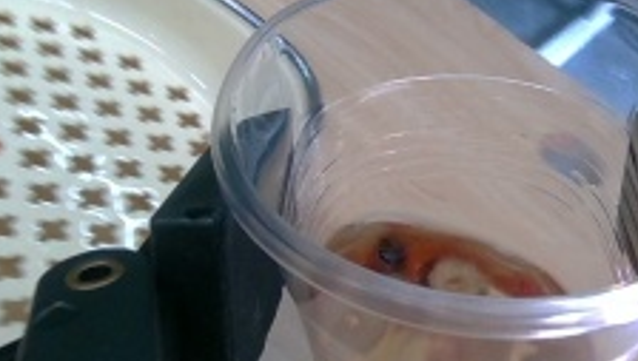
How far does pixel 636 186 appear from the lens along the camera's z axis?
0.109m

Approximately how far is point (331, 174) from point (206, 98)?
0.239 feet

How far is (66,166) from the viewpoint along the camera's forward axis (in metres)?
0.170

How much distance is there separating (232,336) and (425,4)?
7.5 cm

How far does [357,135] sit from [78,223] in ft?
0.243

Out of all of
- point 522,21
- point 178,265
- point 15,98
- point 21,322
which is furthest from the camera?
point 15,98

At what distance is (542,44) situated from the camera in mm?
121

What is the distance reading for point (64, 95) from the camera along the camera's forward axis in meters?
0.184

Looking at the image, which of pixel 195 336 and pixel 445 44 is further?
pixel 445 44

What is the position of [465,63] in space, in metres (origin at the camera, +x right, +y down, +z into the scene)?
(0.032, -0.026, 0.132)

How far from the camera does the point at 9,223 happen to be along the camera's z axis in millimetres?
157

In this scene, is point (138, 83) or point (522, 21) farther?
point (138, 83)

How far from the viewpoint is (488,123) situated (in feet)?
0.466

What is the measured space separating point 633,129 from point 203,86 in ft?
0.425

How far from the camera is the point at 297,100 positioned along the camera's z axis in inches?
4.56

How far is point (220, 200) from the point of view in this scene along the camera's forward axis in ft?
0.257

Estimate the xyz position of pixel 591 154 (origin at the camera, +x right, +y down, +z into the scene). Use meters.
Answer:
(0.058, -0.005, 0.126)

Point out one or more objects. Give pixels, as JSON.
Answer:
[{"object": "clear cup", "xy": [479, 245]}]
